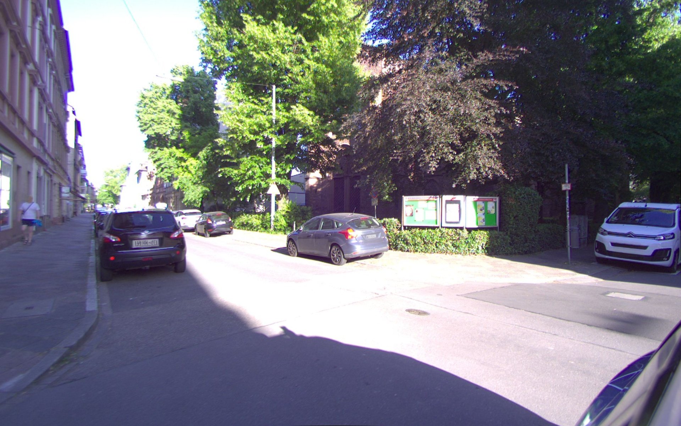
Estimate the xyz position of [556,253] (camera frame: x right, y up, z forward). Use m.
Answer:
(7.93, -1.53, 12.67)

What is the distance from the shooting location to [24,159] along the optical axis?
1568 centimetres

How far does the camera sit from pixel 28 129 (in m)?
16.1

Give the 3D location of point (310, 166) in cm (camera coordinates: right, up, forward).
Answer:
(-191, 300, 2596)

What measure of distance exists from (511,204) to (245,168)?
53.7 feet

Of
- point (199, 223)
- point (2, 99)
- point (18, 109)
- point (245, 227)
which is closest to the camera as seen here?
point (2, 99)

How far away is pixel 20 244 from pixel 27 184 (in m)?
4.35

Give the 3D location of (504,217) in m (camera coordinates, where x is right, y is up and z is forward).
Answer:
(6.10, -0.30, 12.74)

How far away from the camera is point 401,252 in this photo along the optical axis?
12.4 metres

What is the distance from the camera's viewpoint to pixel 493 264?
10133 mm

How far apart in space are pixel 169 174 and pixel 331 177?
19044 mm

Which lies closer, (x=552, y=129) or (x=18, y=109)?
(x=552, y=129)

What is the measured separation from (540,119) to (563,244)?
5115mm

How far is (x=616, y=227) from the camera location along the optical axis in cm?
1059

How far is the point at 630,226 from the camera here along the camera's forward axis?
10.4 metres

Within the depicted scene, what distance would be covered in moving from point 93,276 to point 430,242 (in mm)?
10051

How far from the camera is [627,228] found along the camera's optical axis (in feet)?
34.0

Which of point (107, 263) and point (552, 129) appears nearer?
point (107, 263)

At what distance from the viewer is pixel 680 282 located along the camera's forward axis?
315 inches

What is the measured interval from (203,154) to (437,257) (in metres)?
25.6

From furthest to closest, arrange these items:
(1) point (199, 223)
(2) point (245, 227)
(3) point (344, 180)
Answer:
1. (3) point (344, 180)
2. (2) point (245, 227)
3. (1) point (199, 223)

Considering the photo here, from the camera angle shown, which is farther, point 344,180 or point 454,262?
point 344,180

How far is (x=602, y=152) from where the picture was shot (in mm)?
13863
